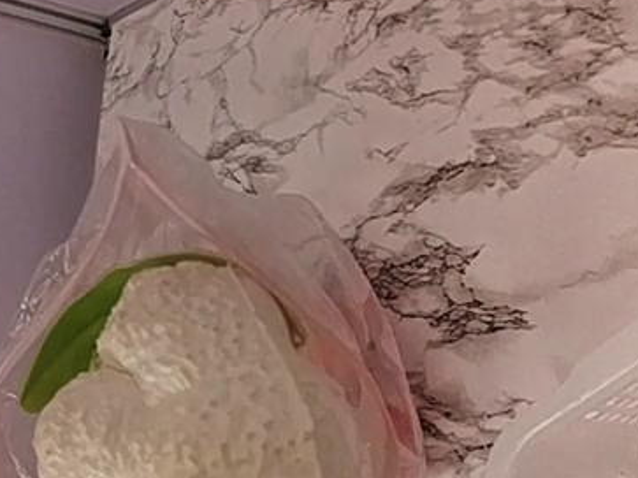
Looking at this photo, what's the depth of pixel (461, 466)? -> 35.3 cm or so.
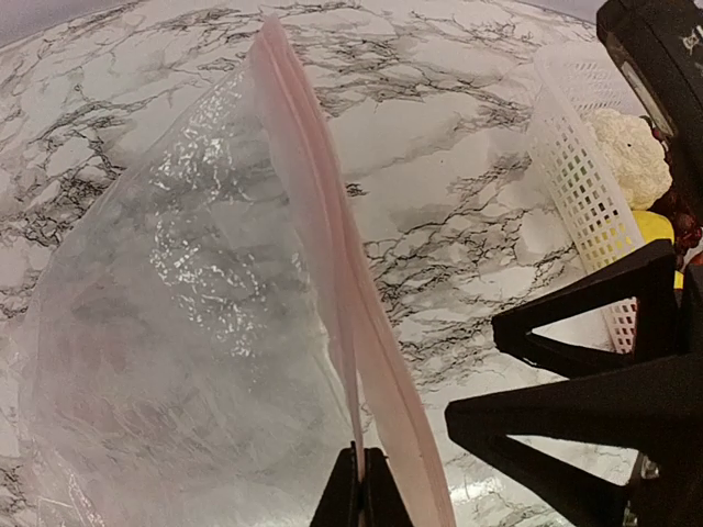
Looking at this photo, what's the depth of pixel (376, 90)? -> 32.8 cm or so.
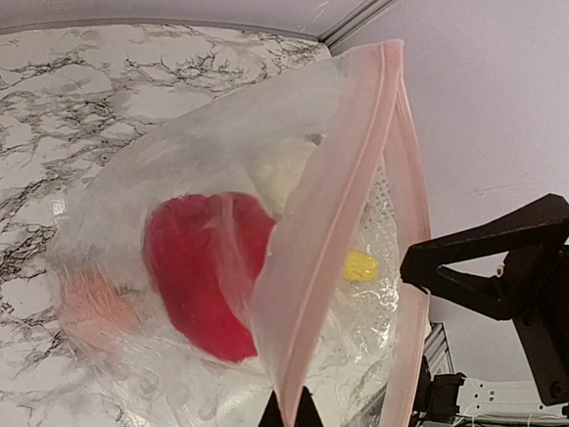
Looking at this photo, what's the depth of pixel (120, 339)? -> 30.4 cm or so.
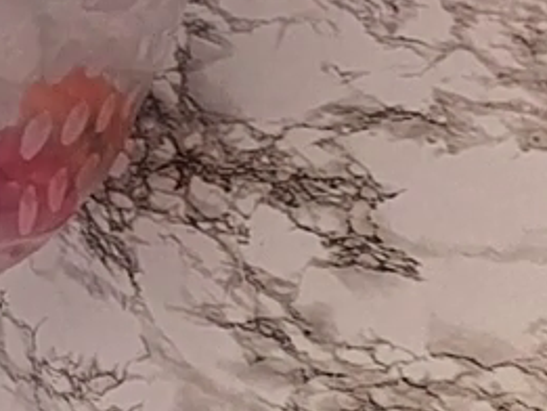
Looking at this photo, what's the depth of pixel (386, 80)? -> 47.9 cm or so.
